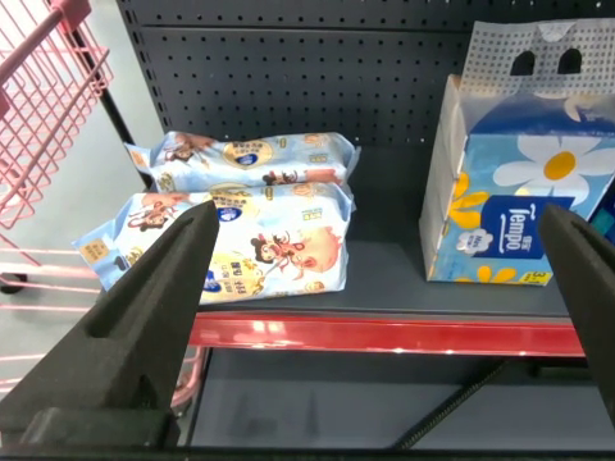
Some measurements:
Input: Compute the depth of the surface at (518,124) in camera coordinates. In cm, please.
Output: around 32.2cm
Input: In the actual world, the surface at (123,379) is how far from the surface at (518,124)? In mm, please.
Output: around 337mm
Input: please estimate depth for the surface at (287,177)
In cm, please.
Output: around 45.9cm
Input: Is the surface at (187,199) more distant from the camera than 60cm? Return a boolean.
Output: false
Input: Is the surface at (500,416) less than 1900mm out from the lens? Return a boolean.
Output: true
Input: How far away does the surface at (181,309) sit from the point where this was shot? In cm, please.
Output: around 10.2cm
